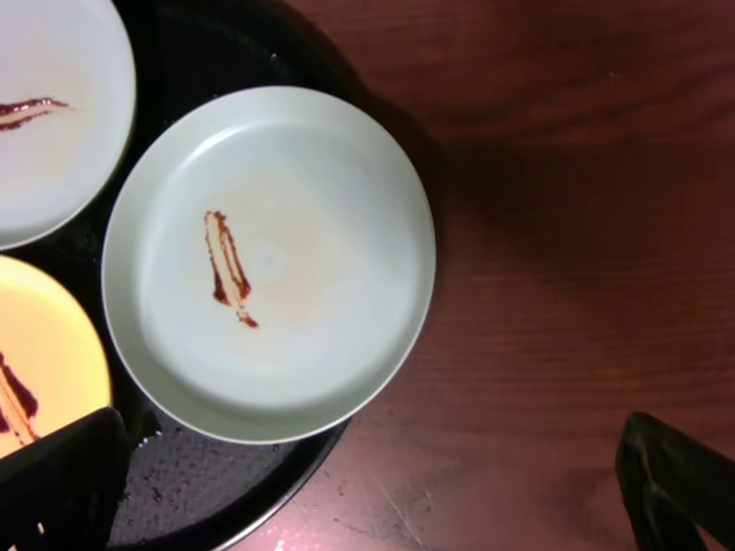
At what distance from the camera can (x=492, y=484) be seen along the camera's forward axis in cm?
26.5

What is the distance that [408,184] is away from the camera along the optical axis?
246mm

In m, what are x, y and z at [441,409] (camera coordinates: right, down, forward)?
(0.040, 0.073, 0.272)

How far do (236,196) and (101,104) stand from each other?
0.330 feet

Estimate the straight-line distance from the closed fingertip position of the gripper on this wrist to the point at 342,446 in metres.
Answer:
0.188

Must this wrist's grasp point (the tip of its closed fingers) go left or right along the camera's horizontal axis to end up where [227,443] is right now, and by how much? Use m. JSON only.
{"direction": "left", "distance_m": 0.077}

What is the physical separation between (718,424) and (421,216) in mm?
193

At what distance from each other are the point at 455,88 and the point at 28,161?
0.257m

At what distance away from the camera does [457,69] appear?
0.293 m

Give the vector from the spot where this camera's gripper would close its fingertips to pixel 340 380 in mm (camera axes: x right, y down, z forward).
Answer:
(-13, 19, 157)

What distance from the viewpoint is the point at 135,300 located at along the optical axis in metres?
0.279

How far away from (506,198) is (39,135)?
0.276 meters

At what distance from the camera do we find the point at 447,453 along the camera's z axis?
0.268 metres

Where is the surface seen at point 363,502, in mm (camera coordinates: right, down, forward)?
(-2, 123, 268)

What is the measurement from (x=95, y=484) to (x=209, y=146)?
22.5 cm

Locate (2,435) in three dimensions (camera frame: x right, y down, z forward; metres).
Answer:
(-0.205, 0.090, 0.276)

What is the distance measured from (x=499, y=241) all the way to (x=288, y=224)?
11.8 cm

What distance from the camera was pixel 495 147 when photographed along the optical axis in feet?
0.940

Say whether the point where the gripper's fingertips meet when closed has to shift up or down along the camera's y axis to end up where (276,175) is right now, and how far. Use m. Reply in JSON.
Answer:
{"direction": "up", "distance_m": 0.090}

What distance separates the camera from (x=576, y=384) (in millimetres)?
268

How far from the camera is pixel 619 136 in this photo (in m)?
0.283

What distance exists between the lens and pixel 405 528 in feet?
0.871
